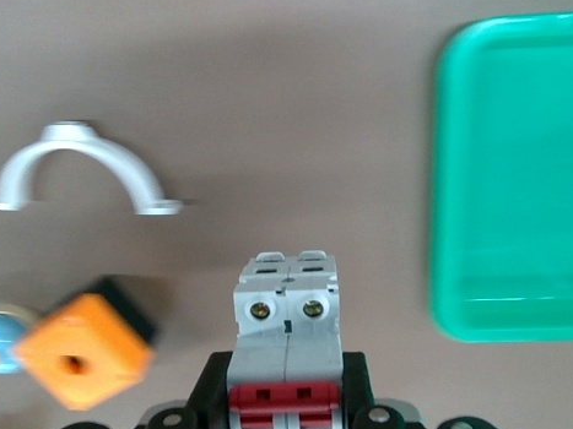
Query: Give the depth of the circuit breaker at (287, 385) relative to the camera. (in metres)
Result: Roughly 0.140 metres from the viewpoint.
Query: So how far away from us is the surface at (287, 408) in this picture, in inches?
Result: About 5.4 inches.
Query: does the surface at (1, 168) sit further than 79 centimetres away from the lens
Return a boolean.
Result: false
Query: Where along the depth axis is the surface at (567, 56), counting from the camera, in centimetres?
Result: About 32.4 centimetres.
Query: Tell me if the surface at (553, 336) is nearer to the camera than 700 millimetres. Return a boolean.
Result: true
